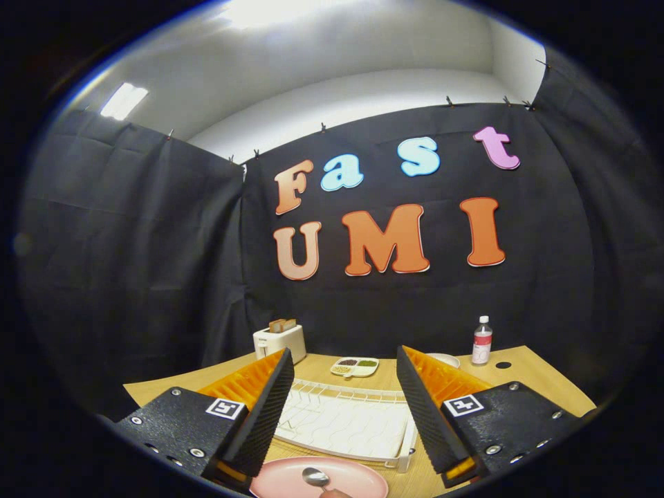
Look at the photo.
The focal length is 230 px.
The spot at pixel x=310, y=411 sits 16 inches from the camera.
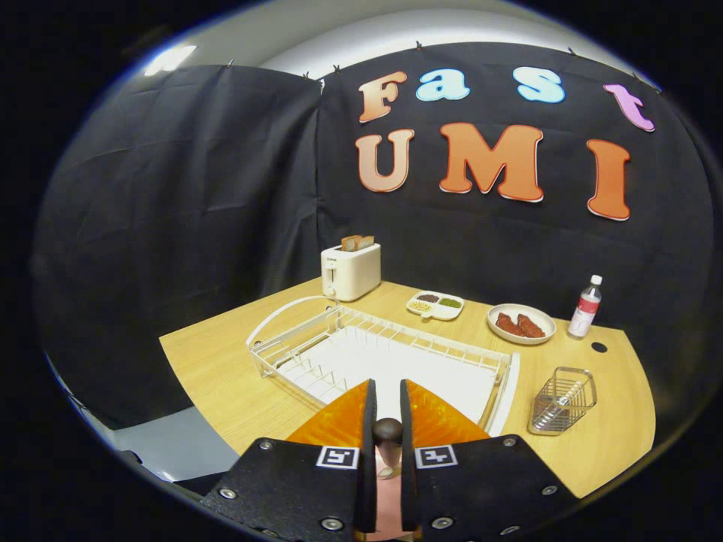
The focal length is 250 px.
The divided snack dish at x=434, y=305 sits 27 inches from the camera.
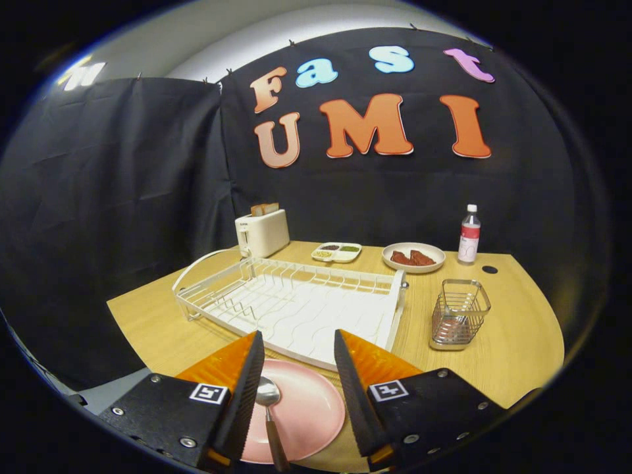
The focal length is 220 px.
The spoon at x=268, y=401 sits 7 inches from the camera.
